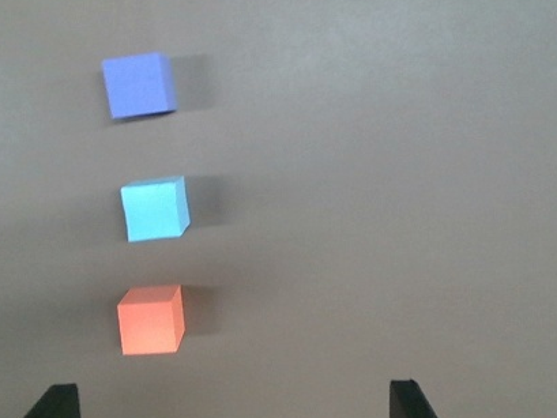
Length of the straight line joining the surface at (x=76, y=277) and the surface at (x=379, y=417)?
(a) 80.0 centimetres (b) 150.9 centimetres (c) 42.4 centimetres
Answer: c
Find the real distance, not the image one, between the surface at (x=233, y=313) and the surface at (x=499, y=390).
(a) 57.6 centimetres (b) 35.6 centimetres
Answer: b
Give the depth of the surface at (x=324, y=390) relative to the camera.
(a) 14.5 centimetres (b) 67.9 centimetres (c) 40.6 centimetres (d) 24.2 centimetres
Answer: b
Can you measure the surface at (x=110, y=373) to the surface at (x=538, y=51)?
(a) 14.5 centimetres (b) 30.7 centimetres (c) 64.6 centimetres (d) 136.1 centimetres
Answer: c
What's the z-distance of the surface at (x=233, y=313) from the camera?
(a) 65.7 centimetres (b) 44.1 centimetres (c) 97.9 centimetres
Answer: a
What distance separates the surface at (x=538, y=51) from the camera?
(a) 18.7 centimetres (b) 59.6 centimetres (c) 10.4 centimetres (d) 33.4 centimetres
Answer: b
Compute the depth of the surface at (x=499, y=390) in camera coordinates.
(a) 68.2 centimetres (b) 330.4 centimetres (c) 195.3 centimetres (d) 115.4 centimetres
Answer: a
